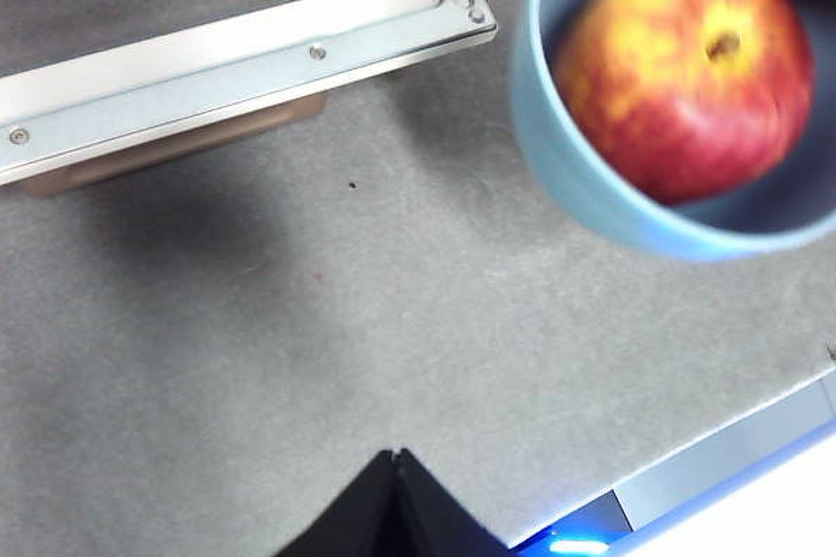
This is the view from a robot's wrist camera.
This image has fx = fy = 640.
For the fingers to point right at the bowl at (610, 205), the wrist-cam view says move up.
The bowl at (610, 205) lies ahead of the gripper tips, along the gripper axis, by 127 mm.
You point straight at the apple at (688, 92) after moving 101 mm right and 73 mm up.
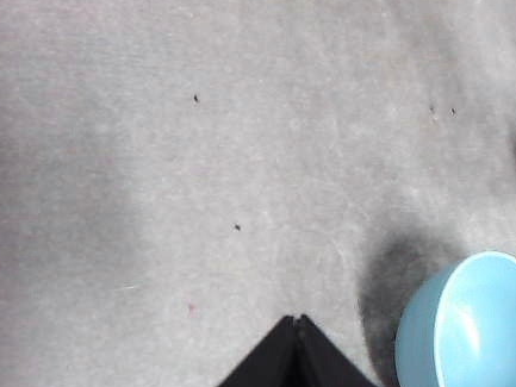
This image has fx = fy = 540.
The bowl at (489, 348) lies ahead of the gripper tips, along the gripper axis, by 206 mm.
